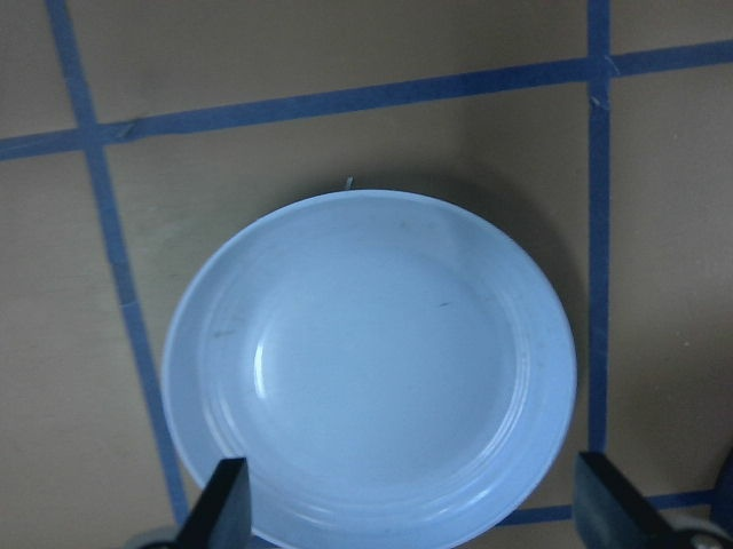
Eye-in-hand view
What lateral offset do the fingertips have to make up to be aligned with the white plate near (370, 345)?
Left 12 millimetres
How far does the arm still need to advance before the fingertips are even with the white plate?
114 millimetres
